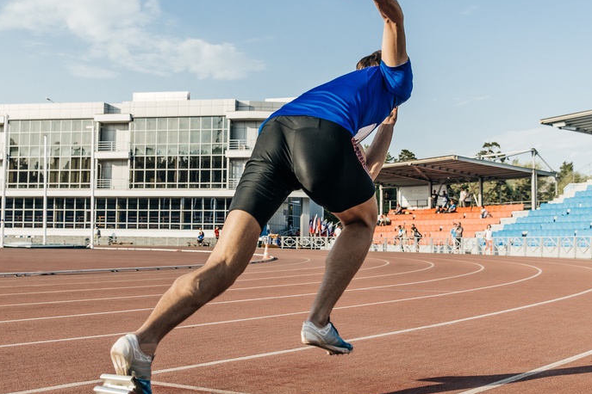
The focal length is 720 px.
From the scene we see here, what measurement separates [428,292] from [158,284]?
4958mm

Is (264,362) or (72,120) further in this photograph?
(72,120)

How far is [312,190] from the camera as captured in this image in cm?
335

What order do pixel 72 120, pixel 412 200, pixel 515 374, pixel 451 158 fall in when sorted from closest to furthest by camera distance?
pixel 515 374, pixel 451 158, pixel 412 200, pixel 72 120

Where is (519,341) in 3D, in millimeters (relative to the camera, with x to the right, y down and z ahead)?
(1703, 1101, 5433)

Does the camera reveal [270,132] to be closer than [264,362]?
Yes

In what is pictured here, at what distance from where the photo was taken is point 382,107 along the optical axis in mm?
3685

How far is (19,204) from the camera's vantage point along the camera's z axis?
6653cm

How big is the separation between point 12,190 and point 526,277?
5965 cm

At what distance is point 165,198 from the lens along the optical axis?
64001mm

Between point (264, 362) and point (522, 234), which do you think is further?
point (522, 234)

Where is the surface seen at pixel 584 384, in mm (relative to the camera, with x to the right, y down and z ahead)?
(1544, 1007, 3804)

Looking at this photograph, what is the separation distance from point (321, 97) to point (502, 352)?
2457mm

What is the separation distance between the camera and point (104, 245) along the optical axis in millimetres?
58198

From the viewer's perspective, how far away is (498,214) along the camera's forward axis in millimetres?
42183

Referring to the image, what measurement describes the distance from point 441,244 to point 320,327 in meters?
36.0

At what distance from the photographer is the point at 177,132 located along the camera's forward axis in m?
64.4

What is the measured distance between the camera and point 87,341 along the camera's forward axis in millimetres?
5463

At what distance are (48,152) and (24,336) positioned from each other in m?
65.6

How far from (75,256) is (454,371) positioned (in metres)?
25.4

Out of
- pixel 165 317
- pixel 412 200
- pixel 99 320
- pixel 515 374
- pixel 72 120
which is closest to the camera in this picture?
pixel 165 317

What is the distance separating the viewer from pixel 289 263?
2268 centimetres

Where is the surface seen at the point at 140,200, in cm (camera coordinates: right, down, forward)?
(-1383, 26, 6432)
